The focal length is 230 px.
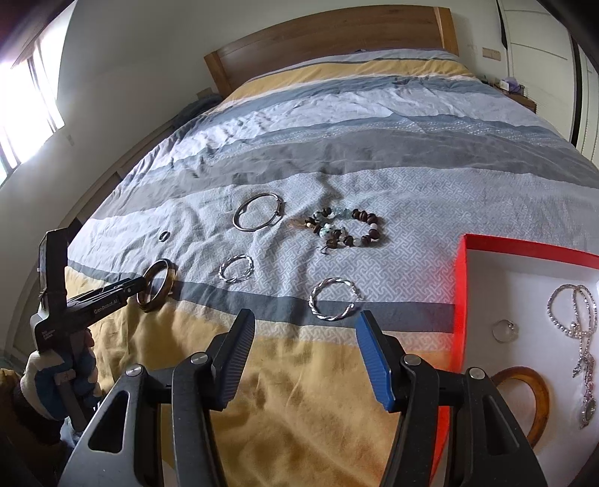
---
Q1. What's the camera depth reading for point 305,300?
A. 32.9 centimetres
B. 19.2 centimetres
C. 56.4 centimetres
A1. B

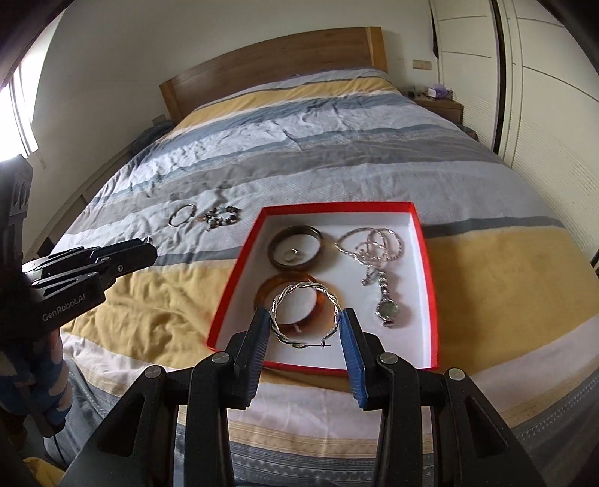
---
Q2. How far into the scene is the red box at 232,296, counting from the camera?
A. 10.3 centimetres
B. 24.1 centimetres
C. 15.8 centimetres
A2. B

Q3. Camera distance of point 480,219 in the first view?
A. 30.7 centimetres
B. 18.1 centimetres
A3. B

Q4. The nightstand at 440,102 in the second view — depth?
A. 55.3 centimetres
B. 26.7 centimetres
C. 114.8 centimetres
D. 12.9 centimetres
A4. C

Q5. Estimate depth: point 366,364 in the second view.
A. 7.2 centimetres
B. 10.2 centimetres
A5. A

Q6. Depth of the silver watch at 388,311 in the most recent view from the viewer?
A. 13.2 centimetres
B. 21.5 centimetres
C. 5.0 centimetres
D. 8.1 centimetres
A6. B

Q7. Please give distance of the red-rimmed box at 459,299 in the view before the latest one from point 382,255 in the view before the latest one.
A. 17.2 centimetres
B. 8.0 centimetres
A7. B

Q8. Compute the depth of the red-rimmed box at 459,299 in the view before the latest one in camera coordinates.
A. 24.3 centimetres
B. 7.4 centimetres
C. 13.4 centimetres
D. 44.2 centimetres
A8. C

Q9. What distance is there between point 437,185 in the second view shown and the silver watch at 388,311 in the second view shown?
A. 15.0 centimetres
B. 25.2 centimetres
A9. B

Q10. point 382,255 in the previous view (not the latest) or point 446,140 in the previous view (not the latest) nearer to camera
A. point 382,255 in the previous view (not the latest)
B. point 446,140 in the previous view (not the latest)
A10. A

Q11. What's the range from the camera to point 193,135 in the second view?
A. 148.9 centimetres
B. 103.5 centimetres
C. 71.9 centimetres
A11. B

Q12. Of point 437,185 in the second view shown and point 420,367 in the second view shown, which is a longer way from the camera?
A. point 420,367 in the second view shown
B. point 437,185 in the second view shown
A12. B

